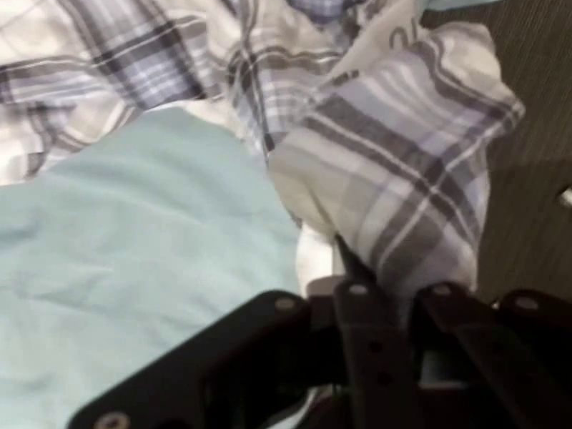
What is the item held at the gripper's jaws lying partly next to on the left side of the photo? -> It is next to a smooth, plain piece of fabric.
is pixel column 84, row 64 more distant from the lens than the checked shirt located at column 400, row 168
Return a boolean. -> True
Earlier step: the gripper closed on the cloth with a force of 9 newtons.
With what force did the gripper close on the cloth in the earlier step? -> The gripper closed with a force of 9 newtons.
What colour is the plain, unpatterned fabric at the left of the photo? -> The plain fabric is a pale blue-green.
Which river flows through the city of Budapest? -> The Danube
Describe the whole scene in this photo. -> A dark gripper reaches in from the bottom edge and meets a bunched-up piece of patterned cloth. More fabric is spread out around it, and a dark surface shows along the right side.
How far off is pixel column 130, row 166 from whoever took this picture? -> ~0.425m
